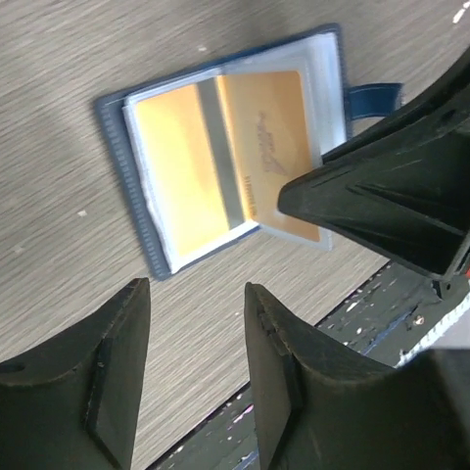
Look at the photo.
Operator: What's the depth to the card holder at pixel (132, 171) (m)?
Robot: 0.217 meters
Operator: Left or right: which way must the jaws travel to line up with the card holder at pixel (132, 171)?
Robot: left
